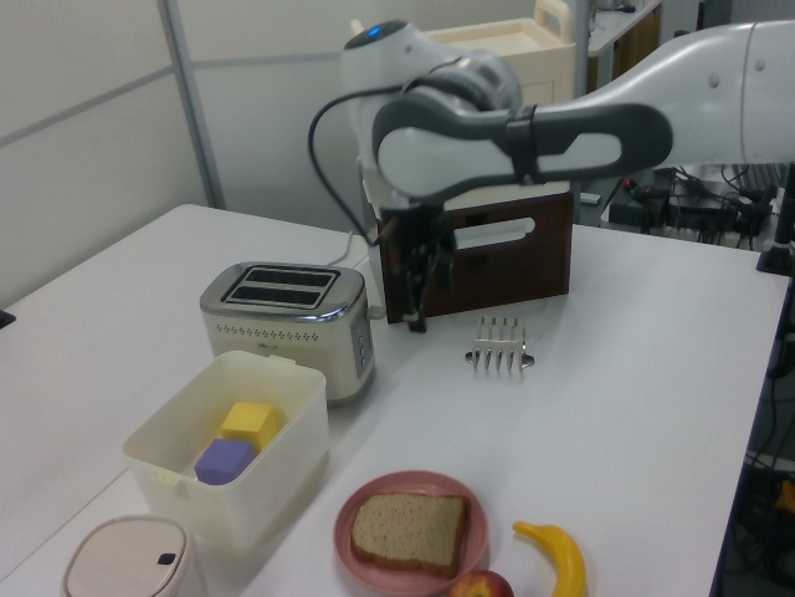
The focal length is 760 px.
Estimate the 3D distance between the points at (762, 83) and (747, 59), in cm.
2.3
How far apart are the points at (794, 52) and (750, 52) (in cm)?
2.9
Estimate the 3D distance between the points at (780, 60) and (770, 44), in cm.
1.6
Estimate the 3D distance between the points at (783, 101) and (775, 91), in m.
0.009
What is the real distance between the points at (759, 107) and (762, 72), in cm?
2.5
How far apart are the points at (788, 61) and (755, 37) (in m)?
0.033
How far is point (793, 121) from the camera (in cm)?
55.7
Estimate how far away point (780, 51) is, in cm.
55.3
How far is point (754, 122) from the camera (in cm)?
56.9
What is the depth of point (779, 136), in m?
0.568
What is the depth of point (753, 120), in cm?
56.9
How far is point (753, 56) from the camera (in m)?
0.562
